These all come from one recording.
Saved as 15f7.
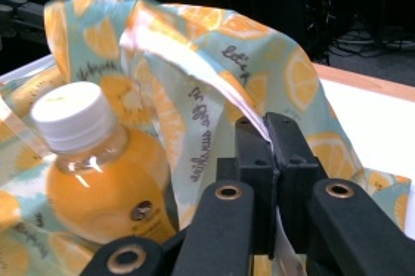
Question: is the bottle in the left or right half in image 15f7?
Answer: left

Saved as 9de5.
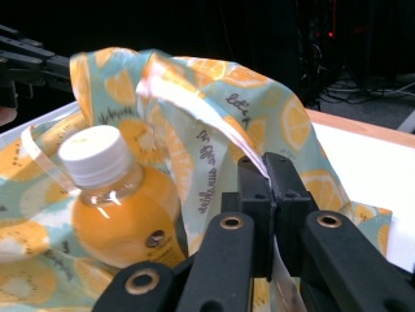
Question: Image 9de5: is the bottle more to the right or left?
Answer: left

